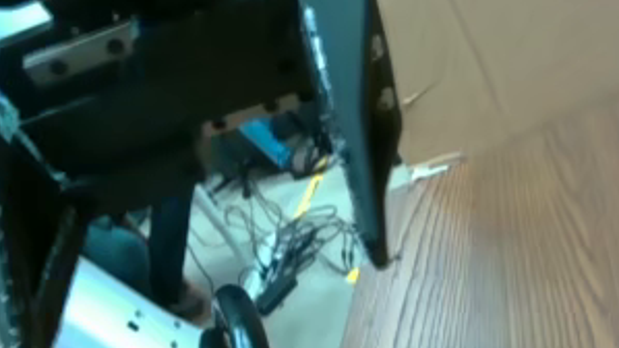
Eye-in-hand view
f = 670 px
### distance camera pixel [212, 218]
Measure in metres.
About 3.494 m.

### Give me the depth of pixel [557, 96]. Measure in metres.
About 0.891 m.

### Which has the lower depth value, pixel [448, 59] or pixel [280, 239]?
Pixel [448, 59].

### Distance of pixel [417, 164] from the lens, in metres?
About 0.971 m.

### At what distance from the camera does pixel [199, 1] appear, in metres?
About 0.194 m.

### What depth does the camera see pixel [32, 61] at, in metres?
About 0.205 m.

